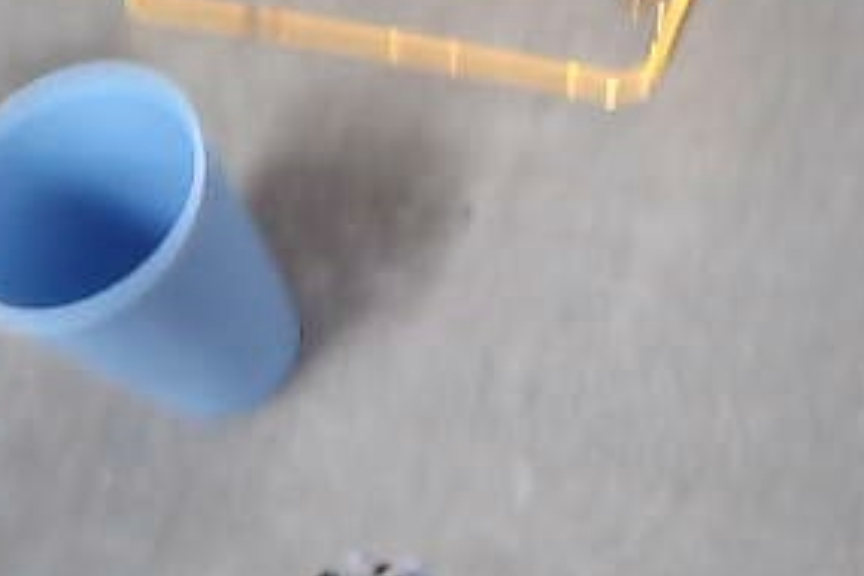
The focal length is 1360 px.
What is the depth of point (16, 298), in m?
0.403
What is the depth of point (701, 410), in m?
0.409
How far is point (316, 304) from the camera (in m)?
0.468
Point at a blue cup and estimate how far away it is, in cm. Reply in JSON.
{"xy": [95, 231], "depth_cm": 44.1}
